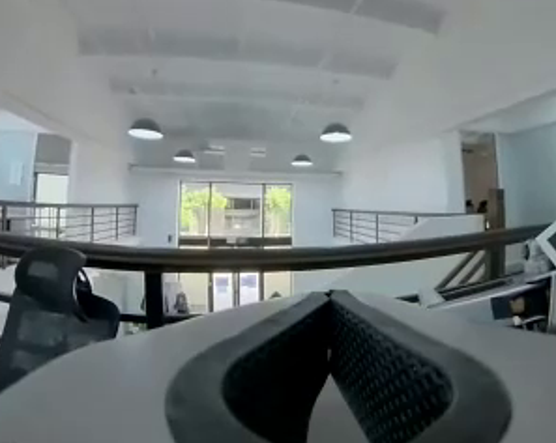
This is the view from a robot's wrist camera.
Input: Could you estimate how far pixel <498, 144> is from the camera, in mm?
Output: Maybe 4257 mm.
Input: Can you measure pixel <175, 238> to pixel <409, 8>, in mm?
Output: Best guess: 8043 mm.
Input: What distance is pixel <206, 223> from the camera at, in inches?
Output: Around 329 in.
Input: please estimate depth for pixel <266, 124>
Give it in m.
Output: Estimated at 7.39 m.
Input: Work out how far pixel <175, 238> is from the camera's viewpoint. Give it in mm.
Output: Close to 8397 mm.
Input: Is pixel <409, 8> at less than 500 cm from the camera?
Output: yes
